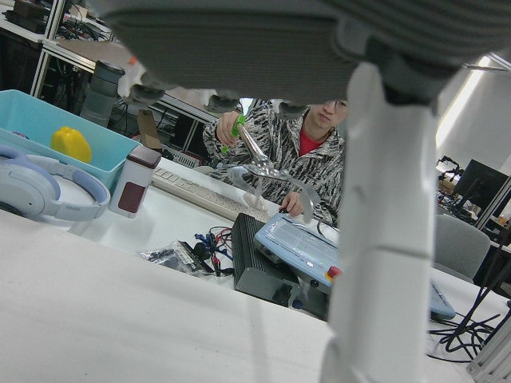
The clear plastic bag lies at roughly 719 millimeters from the camera.
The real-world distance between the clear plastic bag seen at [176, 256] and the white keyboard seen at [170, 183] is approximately 309 millimeters.
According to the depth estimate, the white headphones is 507 millimeters from the camera.
